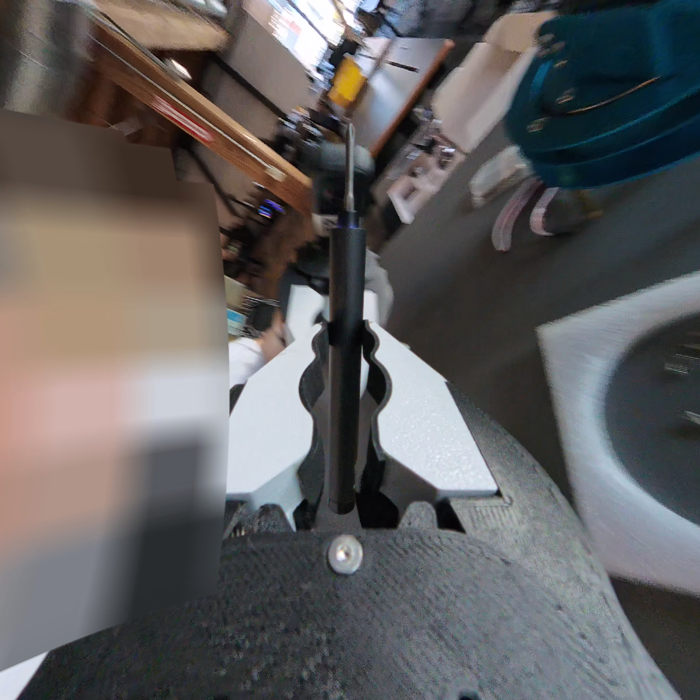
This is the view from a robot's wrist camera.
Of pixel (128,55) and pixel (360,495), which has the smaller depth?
pixel (360,495)
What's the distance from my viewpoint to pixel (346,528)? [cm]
25.1 centimetres
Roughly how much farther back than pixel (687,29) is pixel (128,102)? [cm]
447.9 centimetres
